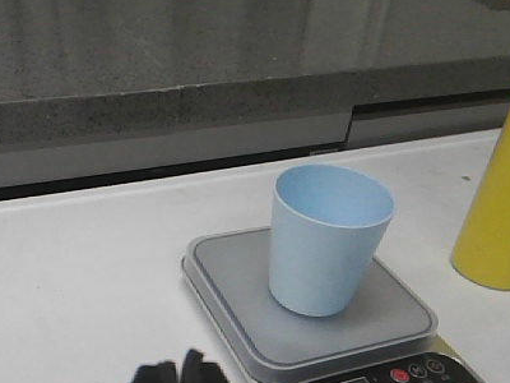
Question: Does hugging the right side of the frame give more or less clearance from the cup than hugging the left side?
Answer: Less

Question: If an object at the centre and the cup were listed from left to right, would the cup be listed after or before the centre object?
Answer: After

